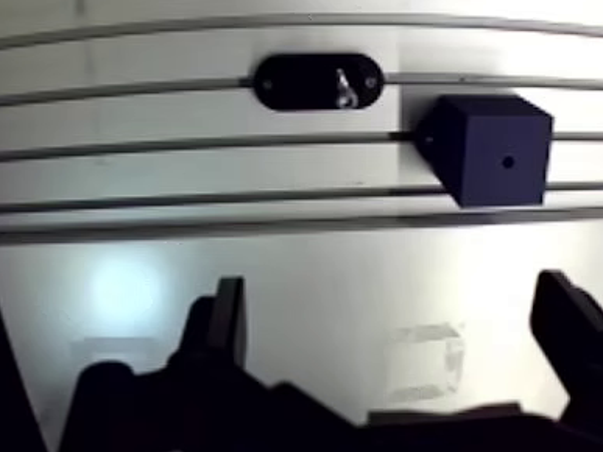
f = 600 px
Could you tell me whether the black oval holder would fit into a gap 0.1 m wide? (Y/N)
Y
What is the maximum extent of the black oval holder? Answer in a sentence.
I'd put the black oval holder at 0.109 m.
